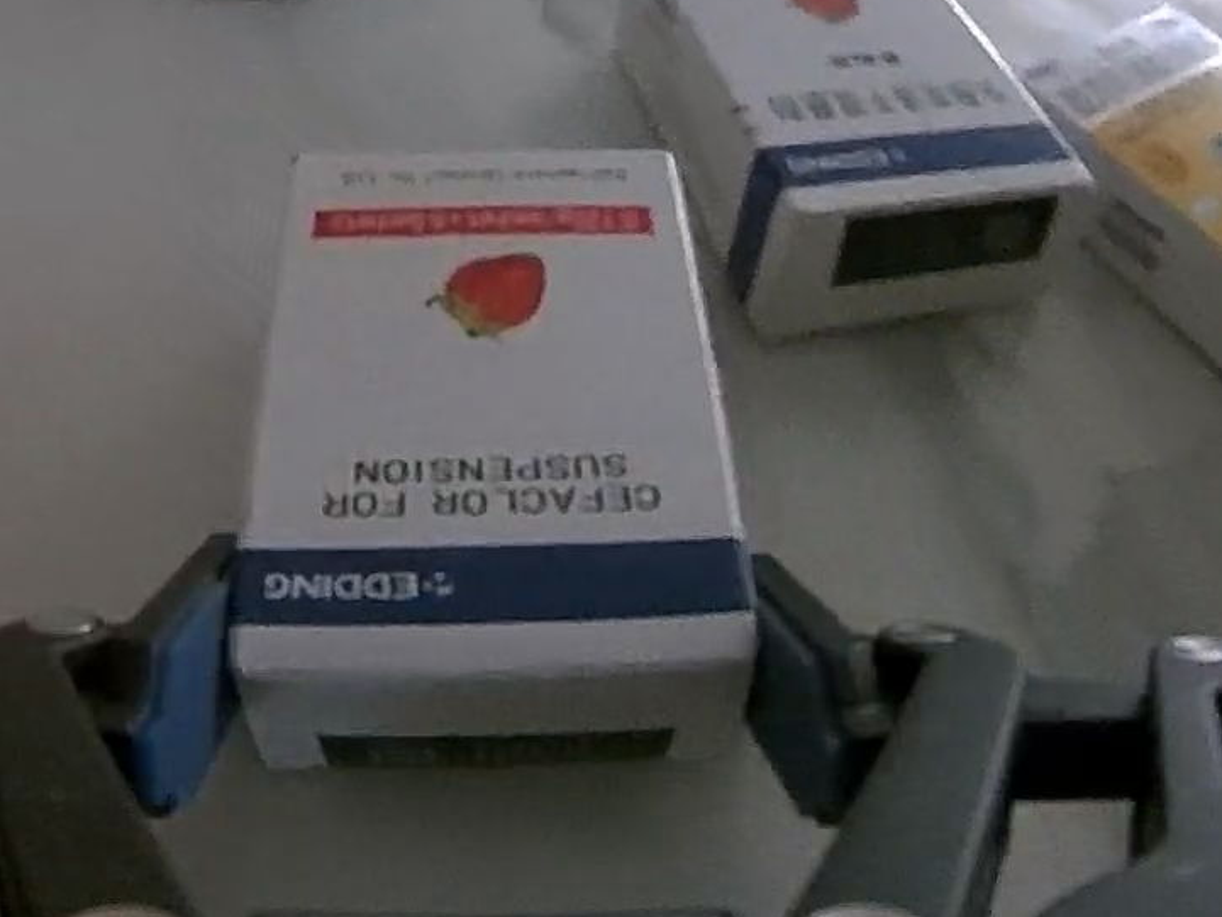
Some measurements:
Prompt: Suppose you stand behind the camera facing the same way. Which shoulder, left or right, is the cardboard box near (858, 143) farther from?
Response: left

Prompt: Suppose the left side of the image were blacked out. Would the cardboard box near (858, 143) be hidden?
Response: no

